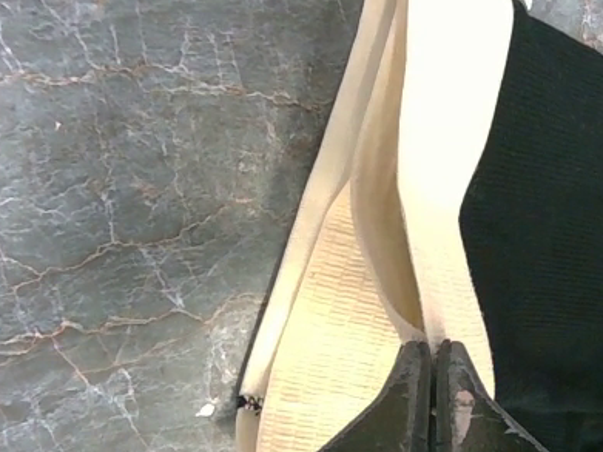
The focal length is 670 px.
Q: What's the range from the camera to the point at <253, 233> in m?
A: 0.18 m
Q: Please compute the straight-line distance between the point at <207, 323> and the point at <19, 229>. Measure in m.
A: 0.05 m
Q: Could you work out the distance between the point at <253, 233> and the point at <65, 224> in m?
A: 0.04 m
Q: What is the depth value of the point at <207, 323> in m?
A: 0.18 m
